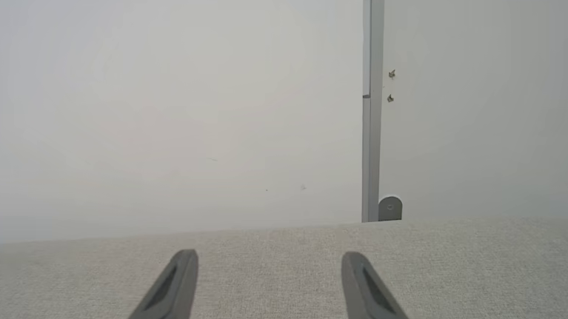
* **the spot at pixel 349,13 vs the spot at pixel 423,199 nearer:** the spot at pixel 349,13
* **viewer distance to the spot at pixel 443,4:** 590 mm
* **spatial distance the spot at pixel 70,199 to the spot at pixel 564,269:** 703 mm
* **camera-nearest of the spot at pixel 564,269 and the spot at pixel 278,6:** the spot at pixel 564,269
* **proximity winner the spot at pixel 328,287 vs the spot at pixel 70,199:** the spot at pixel 328,287
